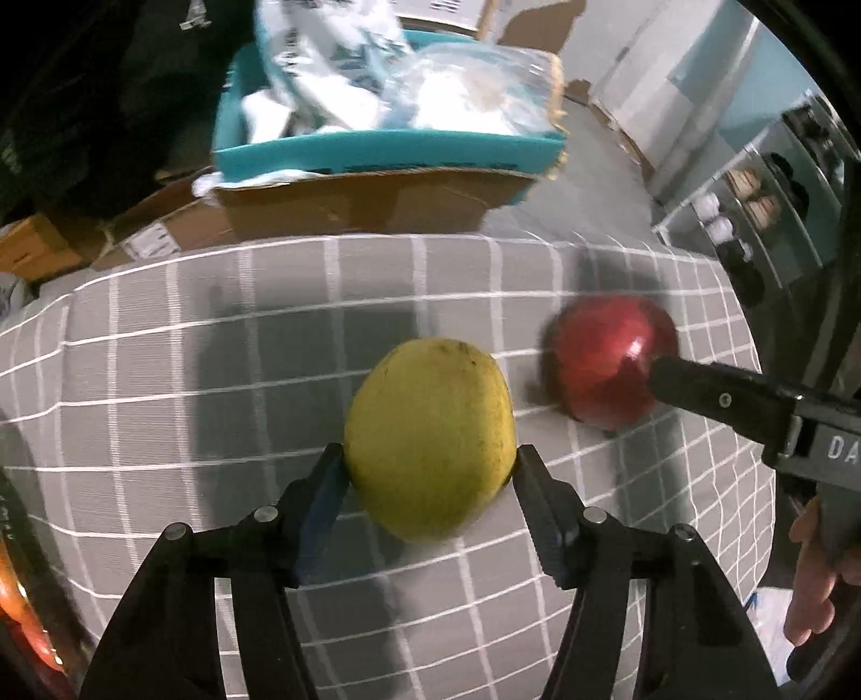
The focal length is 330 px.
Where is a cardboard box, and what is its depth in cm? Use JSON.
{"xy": [366, 200], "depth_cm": 29.4}
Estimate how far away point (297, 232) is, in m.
0.311
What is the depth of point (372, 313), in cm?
15.2
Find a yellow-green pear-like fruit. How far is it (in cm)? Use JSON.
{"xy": [428, 436], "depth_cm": 9.0}
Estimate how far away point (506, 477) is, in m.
0.101
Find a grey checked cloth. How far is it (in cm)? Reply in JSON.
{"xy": [162, 377], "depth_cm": 11.8}
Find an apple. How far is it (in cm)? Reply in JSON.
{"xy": [608, 361], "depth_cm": 13.4}
